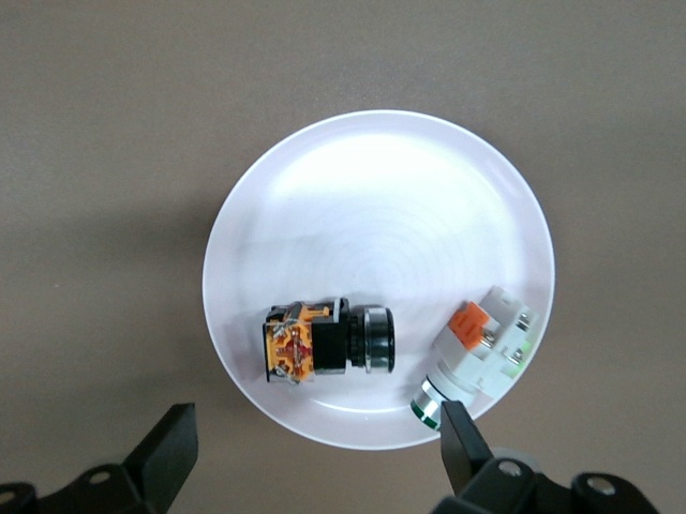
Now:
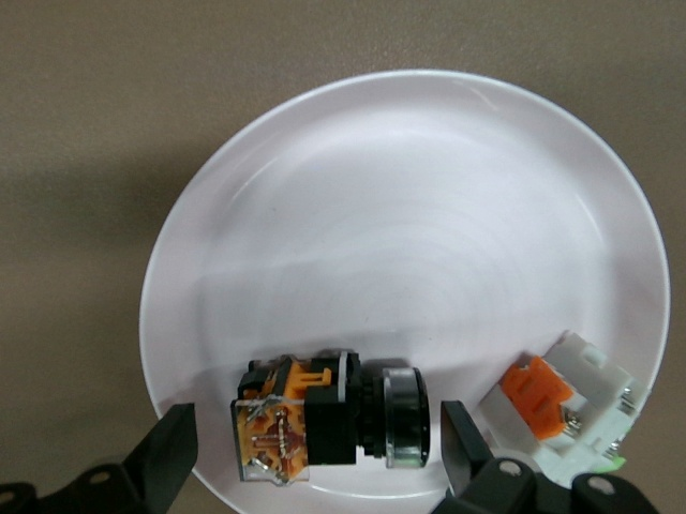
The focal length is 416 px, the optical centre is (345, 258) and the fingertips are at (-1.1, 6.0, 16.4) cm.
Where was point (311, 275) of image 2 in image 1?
[316, 244]
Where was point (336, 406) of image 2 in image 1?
[332, 325]
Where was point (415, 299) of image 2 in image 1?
[387, 261]
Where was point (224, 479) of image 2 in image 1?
[257, 384]
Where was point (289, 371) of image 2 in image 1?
[300, 310]
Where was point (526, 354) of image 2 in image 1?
[466, 302]
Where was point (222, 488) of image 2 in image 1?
[255, 393]
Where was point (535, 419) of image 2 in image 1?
[467, 339]
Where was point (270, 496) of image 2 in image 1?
[286, 405]
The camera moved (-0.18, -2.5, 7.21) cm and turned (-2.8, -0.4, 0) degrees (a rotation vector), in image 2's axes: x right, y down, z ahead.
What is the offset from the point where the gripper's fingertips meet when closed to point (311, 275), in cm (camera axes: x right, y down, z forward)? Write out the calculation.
Same point in image 1: (316, 244)
Lens distortion: small
Without the rotation = (316, 244) rotated by (2.8, 0.4, 0) degrees = (319, 224)
Parallax in y = 224 − 275 = -51 px
Pixels from centre = 224 − 258 = -34 px
Depth = (focal length × move down − pixels from centre × move ahead) / parallax = (416 × (-2.5) − (-34) × 7.21) / (-51) = (-1040 − (-245.14)) / (-51) = -794.86 / (-51) = 15.6 cm
Right of the camera = (x − centre x) × depth / focal length = (311 − 345) × 15.6 / 416 = -1.3 cm
Down from the camera = (y − centre y) × depth / focal length = (275 − 258) × 15.6 / 416 = 0.6 cm
Offset = (right, down, depth) − fingertips = (-1.3, 0.6, 15.6) − (-1.1, 6.0, 16.4) = (-0.2, -5.4, -0.8) cm
Would the fingertips close on that exact spot? no
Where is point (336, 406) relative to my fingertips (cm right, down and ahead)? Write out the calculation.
Same point in image 1: (332, 325)
Lens distortion: small
Without the rotation = (332, 325) rotated by (2.8, 0.4, 0) degrees = (335, 304)
Parallax in y = 304 − 406 = -102 px
Pixels from centre = 304 − 258 = 46 px
Depth = (focal length × move down − pixels from centre × move ahead) / parallax = (416 × (-2.5) − 46 × 7.21) / (-102) = (-1040 − 331.66) / (-102) = -1371.66 / (-102) = 13.4 cm
Right of the camera = (x − centre x) × depth / focal length = (336 − 345) × 13.4 / 416 = -0.3 cm
Down from the camera = (y − centre y) × depth / focal length = (406 − 258) × 13.4 / 416 = 4.8 cm
Offset = (right, down, depth) − fingertips = (-0.3, 4.8, 13.4) − (-1.1, 6.0, 16.4) = (0.8, -1.2, -3.0) cm
Would the fingertips close on that exact spot? maybe
